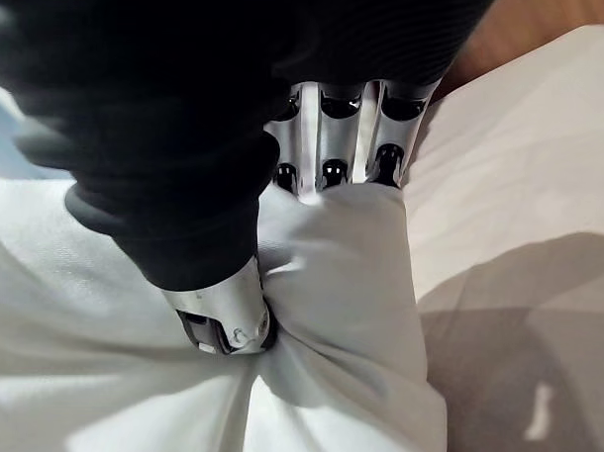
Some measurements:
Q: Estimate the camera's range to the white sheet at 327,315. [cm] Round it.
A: 9 centimetres
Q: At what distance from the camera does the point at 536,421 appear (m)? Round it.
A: 0.16 metres
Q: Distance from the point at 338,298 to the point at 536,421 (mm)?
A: 157 millimetres
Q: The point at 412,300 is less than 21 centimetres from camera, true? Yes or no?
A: yes
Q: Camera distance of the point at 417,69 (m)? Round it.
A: 0.06 metres
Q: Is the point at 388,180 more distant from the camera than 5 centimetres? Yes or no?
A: yes
